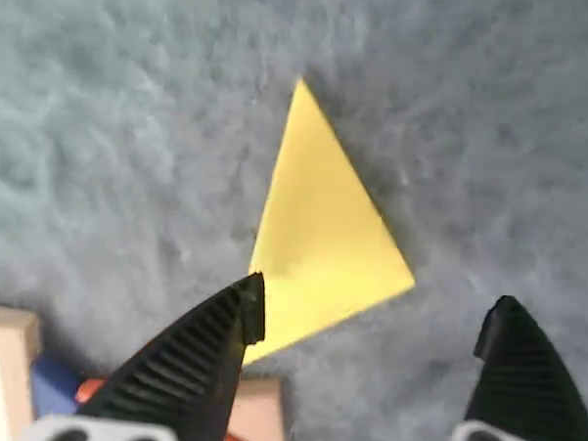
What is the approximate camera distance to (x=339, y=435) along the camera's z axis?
171mm

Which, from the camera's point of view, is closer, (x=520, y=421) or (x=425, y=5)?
(x=520, y=421)

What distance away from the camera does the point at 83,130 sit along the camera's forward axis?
0.402ft

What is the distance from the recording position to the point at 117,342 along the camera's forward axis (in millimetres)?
153

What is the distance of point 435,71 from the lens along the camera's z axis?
116mm

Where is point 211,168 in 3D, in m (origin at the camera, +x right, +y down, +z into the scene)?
(-0.024, -0.015, 0.127)

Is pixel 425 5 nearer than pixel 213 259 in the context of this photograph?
Yes

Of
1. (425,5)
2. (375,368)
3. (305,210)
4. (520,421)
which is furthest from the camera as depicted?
(375,368)

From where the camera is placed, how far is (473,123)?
0.121 metres

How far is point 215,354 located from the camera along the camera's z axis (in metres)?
0.093

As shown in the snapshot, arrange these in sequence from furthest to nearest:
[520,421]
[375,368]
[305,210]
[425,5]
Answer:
[375,368] → [305,210] → [425,5] → [520,421]

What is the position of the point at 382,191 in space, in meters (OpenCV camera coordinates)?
(0.026, -0.009, 0.130)

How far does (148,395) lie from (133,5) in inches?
3.58

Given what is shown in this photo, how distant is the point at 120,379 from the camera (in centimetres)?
8.4

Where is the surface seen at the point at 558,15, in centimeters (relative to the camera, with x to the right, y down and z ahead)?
(6.5, -5.1, 11.0)

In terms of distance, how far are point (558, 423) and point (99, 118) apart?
0.125 meters

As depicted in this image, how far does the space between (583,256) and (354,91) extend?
8.5cm

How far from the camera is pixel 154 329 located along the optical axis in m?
0.151

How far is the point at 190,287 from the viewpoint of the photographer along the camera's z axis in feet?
0.473

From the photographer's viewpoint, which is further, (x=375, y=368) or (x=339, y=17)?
(x=375, y=368)

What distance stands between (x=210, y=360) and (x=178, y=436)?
0.019m

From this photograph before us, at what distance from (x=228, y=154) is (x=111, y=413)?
0.072 metres

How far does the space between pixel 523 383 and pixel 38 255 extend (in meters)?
0.137
